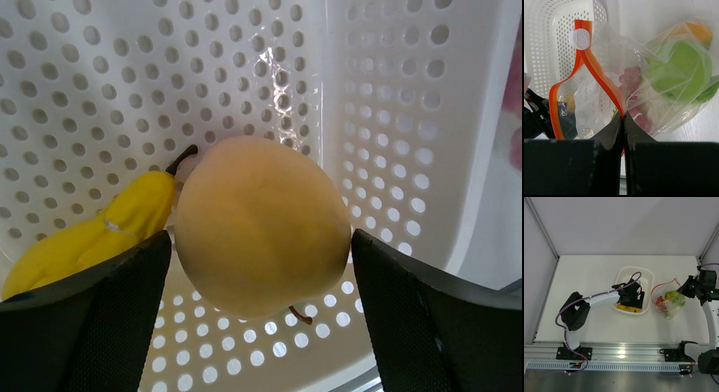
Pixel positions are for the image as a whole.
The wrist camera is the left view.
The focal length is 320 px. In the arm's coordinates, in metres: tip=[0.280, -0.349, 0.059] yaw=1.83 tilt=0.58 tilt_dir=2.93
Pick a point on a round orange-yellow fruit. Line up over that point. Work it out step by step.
Round orange-yellow fruit: at (256, 222)
Going straight down, the gripper lands at: (260, 236)
Offset right in the picture ≈ -0.007 m
Offset up in the picture ≈ 0.019 m
Picture right, in the arm's axes = (cos(yaw), sin(yaw)) = (cos(1.83), sin(1.83)) = (-0.256, 0.967)
Picture up, in the arm's axes = (-sin(yaw), cos(yaw)) = (-0.967, -0.256)
Move = offset right × picture right + offset up × picture up = -0.007 × (-0.256, 0.967) + 0.019 × (-0.967, -0.256) = (-0.017, -0.012) m
Goal = tip + move = (0.280, -0.349) + (-0.017, -0.012) = (0.263, -0.361) m
Distance to move = √((-0.017)² + (-0.012)²) = 0.021 m
Lined up before moving (within 0.02 m)? 0.021 ≥ 0.02, so no
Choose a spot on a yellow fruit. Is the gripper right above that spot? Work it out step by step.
Yellow fruit: at (122, 222)
Going straight down, the gripper lands at: (260, 236)
Offset right in the picture ≈ -0.059 m
Offset up in the picture ≈ 0.012 m
Picture right, in the arm's axes = (cos(yaw), sin(yaw)) = (cos(1.83), sin(1.83)) = (-0.256, 0.967)
Picture up, in the arm's axes = (-sin(yaw), cos(yaw)) = (-0.967, -0.256)
Move = offset right × picture right + offset up × picture up = -0.059 × (-0.256, 0.967) + 0.012 × (-0.967, -0.256) = (0.003, -0.060) m
Goal = tip + move = (0.280, -0.349) + (0.003, -0.060) = (0.283, -0.409) m
Distance to move = √(0.003² + (-0.060)²) = 0.060 m
Lined up (within 0.02 m)? 0.060 ≥ 0.02, so no
